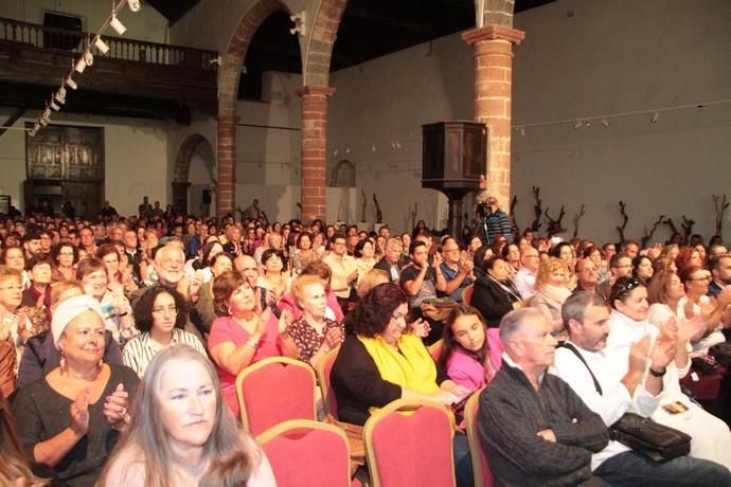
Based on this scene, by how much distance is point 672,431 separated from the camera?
2803mm

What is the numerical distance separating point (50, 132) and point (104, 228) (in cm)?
1021

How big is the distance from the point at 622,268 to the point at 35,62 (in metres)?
14.8

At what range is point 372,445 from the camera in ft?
7.68

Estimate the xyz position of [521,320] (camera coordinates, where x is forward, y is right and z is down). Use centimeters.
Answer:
(267, 67, 33)

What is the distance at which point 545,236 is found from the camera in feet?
46.1

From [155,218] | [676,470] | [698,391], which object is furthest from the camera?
[155,218]

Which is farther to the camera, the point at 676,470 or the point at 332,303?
the point at 332,303

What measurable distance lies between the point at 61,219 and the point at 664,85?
12.6m

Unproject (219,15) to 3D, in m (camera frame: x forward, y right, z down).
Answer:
(17.19, -4.03, -6.31)

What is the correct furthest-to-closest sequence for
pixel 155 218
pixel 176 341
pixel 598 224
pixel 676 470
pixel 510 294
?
pixel 155 218
pixel 598 224
pixel 510 294
pixel 176 341
pixel 676 470

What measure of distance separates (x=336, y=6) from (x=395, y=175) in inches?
261

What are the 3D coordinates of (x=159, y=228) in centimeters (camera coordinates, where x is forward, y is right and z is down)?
(1246, -413, -31)

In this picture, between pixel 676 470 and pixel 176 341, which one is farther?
pixel 176 341

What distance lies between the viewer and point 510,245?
650 cm

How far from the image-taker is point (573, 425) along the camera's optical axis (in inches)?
101

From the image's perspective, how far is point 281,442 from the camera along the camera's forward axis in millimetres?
2148

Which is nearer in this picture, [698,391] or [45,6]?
[698,391]

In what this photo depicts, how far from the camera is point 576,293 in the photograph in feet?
10.4

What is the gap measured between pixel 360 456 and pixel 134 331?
210 centimetres

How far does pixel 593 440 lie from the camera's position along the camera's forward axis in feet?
8.48

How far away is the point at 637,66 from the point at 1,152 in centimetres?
1783

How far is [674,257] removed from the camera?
6703 mm
